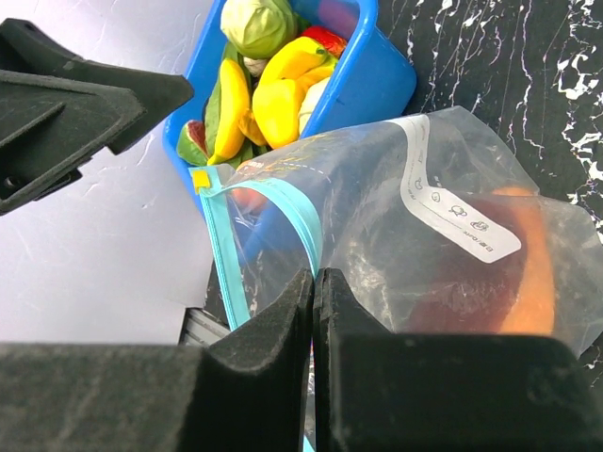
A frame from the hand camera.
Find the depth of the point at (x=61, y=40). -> Roughly 63.1 cm.
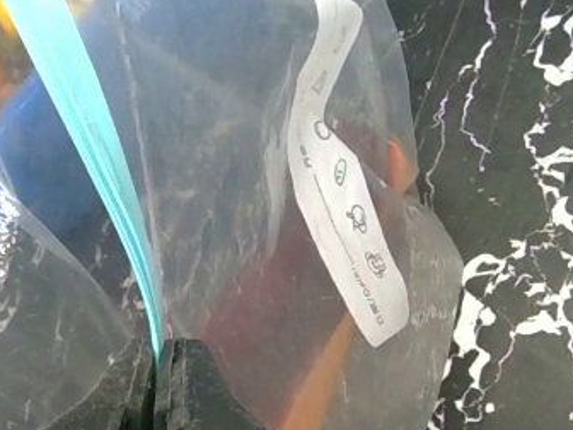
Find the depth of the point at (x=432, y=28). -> Roughly 43.0 cm.
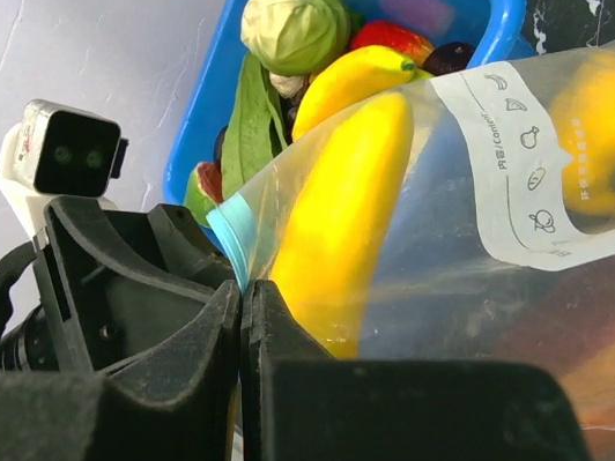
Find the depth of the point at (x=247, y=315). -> Roughly 12.3 cm.
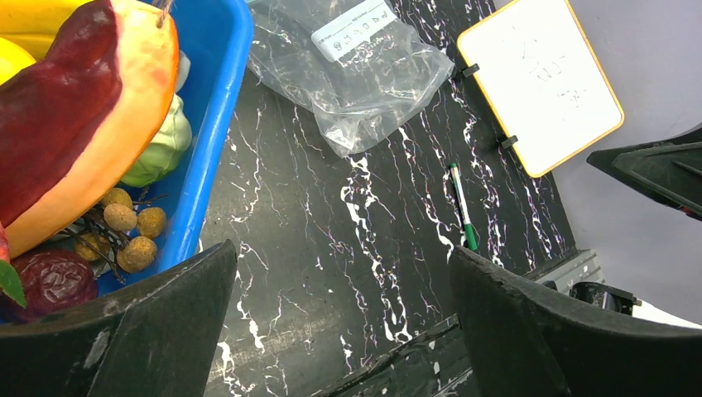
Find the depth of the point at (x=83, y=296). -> Roughly 24.0 cm.
